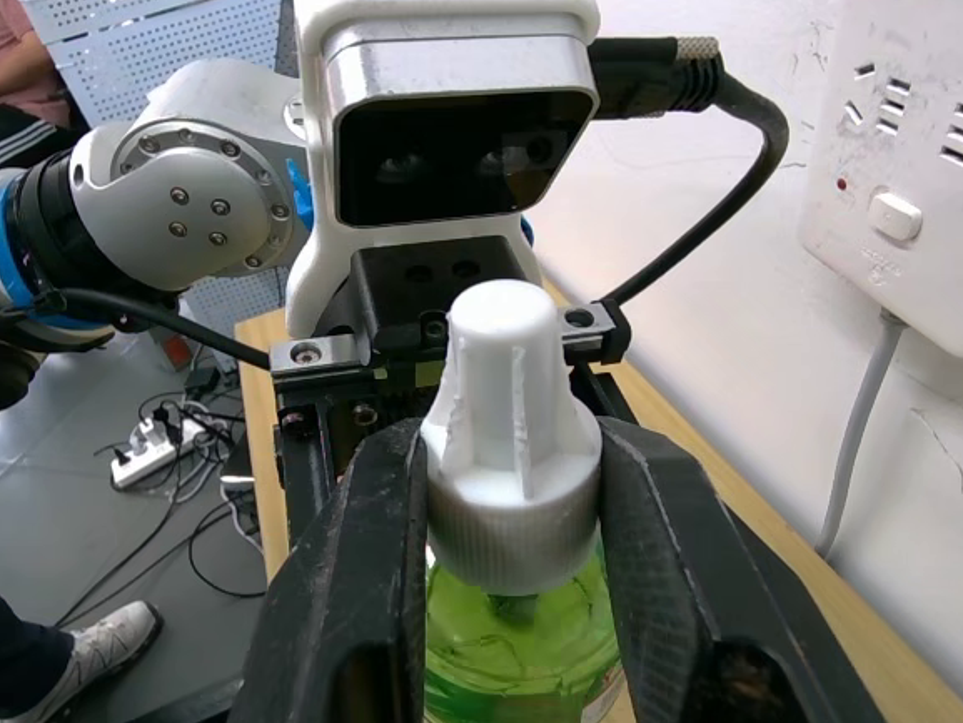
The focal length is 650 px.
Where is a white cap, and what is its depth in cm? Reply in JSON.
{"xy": [514, 446], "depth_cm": 8.4}
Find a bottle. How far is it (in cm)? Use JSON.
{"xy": [523, 657], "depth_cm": 10.8}
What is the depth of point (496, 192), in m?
0.135
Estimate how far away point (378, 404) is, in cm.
14.2
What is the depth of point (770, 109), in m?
0.158
